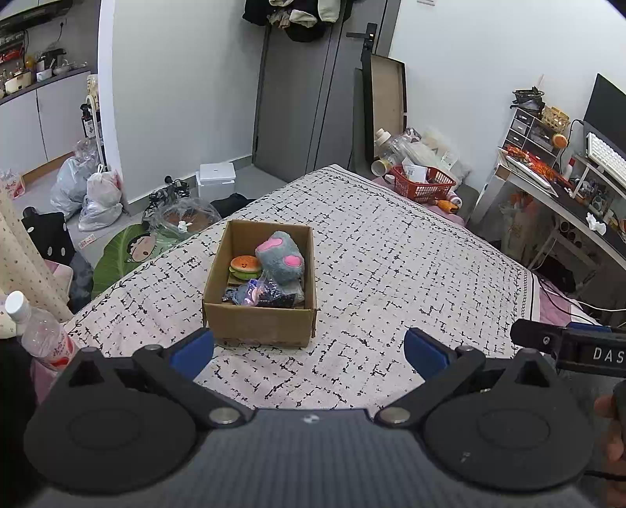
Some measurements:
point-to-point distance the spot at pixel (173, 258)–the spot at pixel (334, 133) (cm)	118.4
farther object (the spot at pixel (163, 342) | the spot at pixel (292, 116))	spot at pixel (292, 116)
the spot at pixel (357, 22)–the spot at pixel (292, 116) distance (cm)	67.0
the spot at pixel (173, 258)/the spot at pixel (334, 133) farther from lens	spot at pixel (334, 133)
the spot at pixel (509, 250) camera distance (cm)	96.8
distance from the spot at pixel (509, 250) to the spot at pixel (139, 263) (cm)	152.3
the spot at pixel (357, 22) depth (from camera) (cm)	101.5
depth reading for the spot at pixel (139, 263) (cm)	108.3
